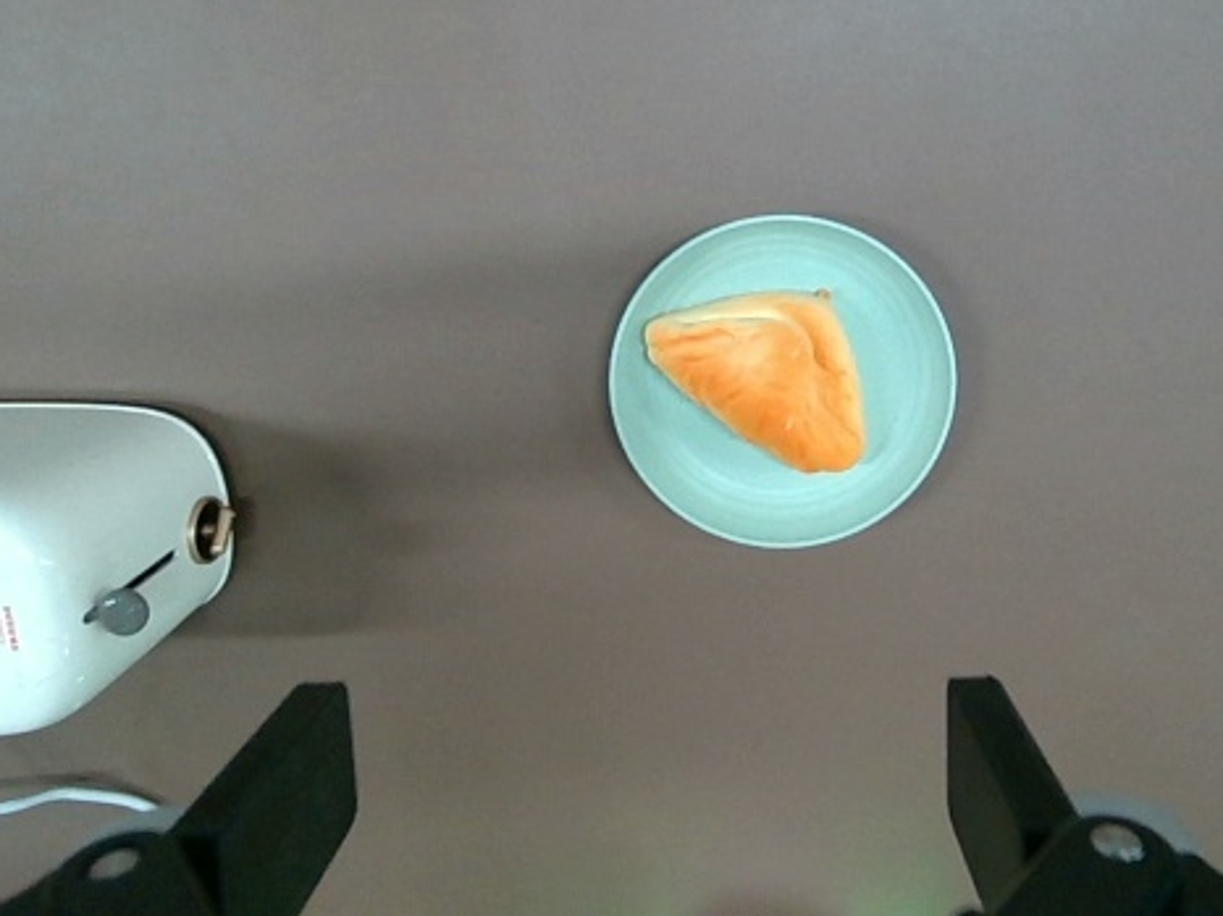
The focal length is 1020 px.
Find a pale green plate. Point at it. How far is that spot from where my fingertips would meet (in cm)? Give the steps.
Where the fingertips would meet: pixel (659, 672), depth ≈ 15.5 cm
Pale green plate: pixel (720, 481), depth ≈ 61.0 cm
Ahead = object depth − fingertip depth = 61.0 − 15.5 = 45.5 cm
Right of the fingertips ≈ 0.8 cm
Down from the fingertips ≈ 4.1 cm
Total distance = √(ahead² + right² + down²) = √(45.5² + 0.8² + 4.1²) = 45.7 cm
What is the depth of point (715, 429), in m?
0.602
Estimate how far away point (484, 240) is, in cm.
59.5
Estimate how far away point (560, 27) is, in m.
0.568
